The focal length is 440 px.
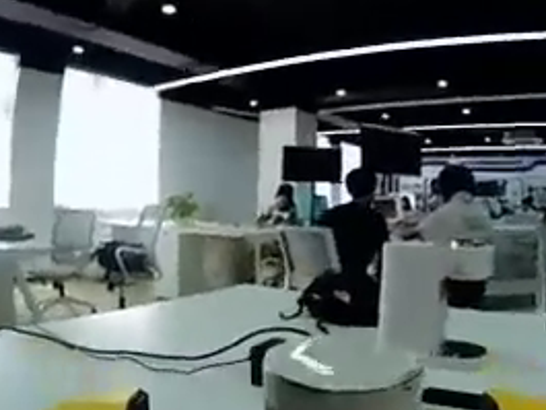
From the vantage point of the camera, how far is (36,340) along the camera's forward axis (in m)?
0.728

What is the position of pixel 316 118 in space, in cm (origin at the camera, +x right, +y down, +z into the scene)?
(61.5, -124.5, 614.4)

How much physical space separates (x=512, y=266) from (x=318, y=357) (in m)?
2.360

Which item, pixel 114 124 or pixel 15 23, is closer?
pixel 15 23

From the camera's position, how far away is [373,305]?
3.186 feet

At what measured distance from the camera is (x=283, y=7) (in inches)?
155.20

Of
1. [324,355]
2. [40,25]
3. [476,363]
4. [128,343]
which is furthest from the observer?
[40,25]

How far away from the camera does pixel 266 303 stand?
1169 millimetres

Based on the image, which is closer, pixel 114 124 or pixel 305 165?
pixel 305 165

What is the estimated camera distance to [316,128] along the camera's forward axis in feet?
20.064

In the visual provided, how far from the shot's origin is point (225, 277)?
4.143 m

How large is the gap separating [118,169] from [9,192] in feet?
5.267

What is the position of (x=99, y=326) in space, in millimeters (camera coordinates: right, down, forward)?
(-383, 264, 876)

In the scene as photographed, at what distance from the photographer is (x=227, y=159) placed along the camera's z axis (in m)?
6.512

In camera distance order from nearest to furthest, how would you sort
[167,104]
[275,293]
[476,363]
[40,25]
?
1. [476,363]
2. [275,293]
3. [40,25]
4. [167,104]

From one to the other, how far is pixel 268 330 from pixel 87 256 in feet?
8.912

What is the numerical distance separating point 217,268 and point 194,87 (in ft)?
9.801

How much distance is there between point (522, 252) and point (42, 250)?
9.033 feet

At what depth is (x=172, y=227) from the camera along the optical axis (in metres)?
4.114

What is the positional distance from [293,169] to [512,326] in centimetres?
369.6

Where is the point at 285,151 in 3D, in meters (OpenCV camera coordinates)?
(0.127, -0.557, 4.499)

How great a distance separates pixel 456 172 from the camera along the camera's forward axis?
263.0 cm

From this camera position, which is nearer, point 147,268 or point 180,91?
point 147,268
